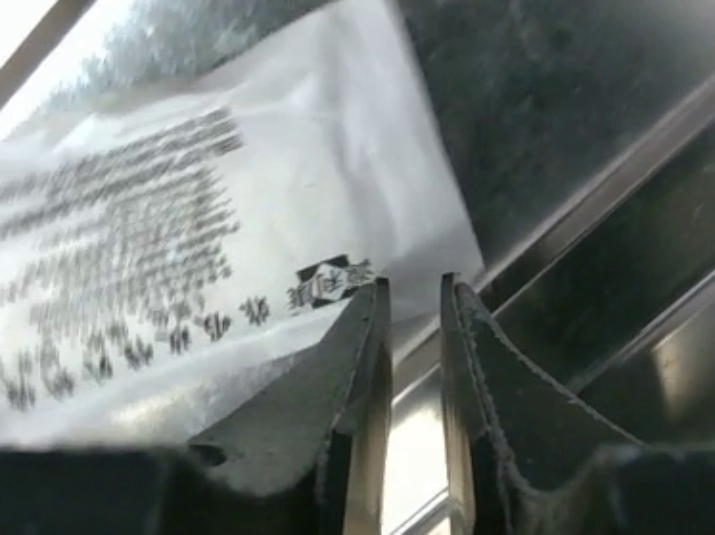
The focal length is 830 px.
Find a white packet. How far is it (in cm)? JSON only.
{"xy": [6, 298], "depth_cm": 14.5}
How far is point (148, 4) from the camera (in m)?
0.140
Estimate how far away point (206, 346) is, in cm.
14.7
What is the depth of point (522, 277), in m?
0.160
